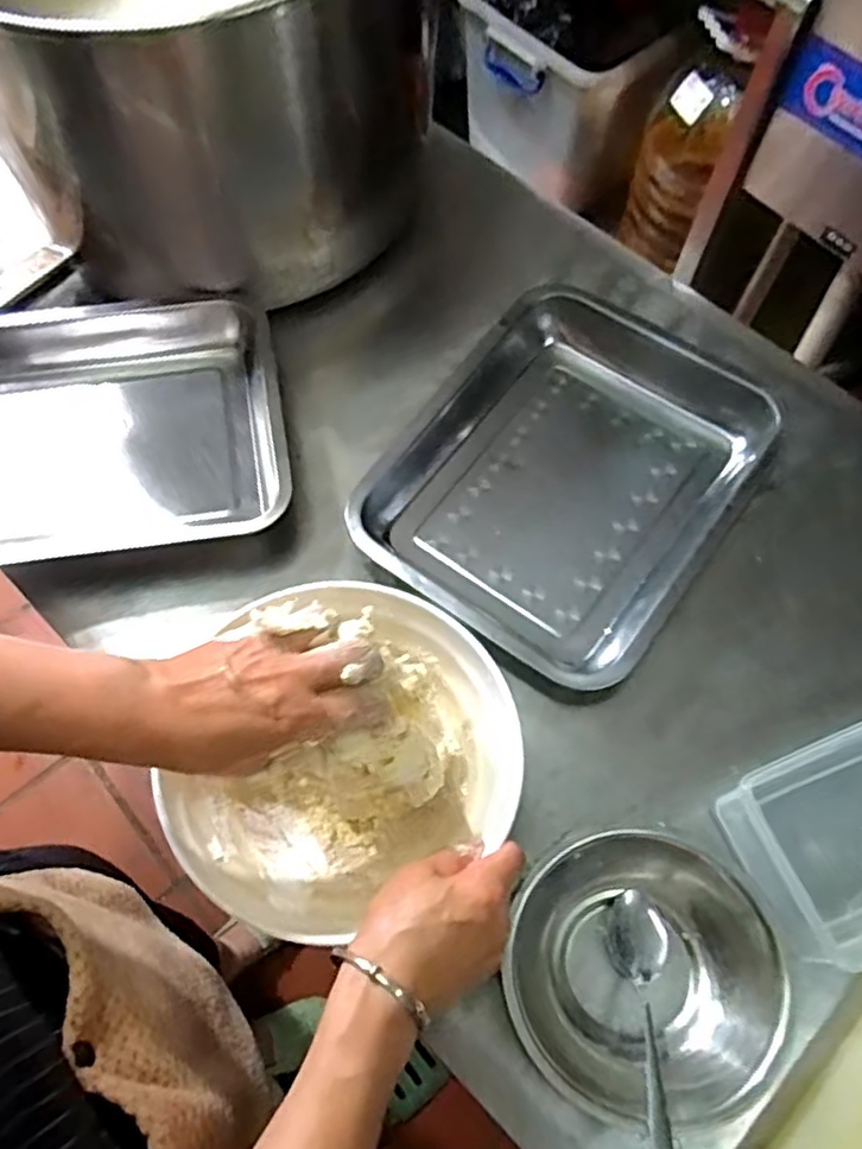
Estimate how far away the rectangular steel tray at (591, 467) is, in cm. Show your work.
Edge pixels: (658, 331), (469, 628)
True span ≈ 27.4 cm
Span in pixels = √((658 - 469)² + (628 - 331)²) = 352 px
Focal length ≈ 760 px
Distance = focal length × true span / span in pixels = 760 × 27.4 / 352 = 59.2 cm
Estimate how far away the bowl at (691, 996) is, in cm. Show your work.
Edge pixels: (637, 829), (637, 1127)
True span ≈ 18.3 cm
Span in pixels = 1127 - 829 = 298 px
Distance = focal length × true span / span in pixels = 760 × 18.3 / 298 = 46.7 cm
